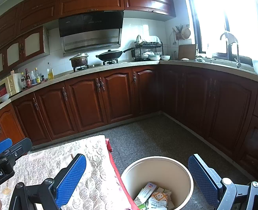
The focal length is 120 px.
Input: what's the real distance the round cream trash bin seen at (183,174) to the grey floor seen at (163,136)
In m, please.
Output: Approx. 0.94 meters
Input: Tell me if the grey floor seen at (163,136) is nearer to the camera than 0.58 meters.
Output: No
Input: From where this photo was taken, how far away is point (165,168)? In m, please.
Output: Approx. 0.46 meters
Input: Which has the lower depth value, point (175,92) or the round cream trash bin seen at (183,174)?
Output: The round cream trash bin seen at (183,174)
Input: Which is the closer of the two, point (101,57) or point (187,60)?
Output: Point (187,60)
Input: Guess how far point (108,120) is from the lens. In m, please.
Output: Approx. 1.55 meters
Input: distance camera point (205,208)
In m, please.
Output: Approx. 0.46 meters
